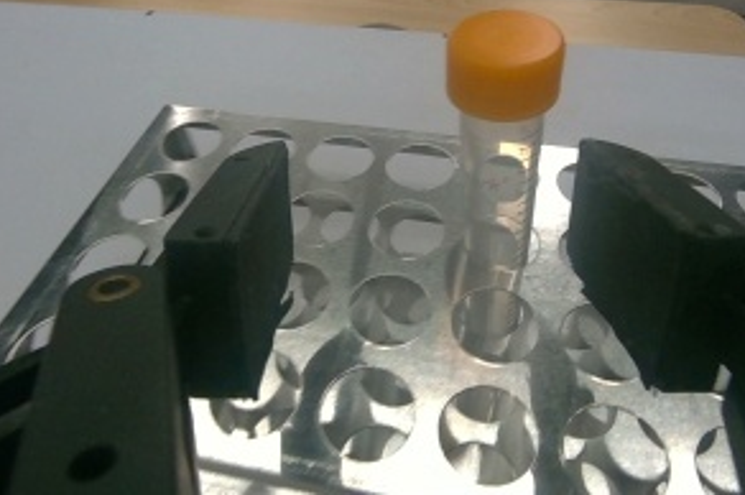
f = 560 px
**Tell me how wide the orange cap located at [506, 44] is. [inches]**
0.7 in.

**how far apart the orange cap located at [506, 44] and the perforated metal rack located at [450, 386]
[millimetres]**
67 mm.

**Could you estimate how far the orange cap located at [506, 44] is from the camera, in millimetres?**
95 mm.

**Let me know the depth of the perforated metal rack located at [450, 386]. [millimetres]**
111 mm.

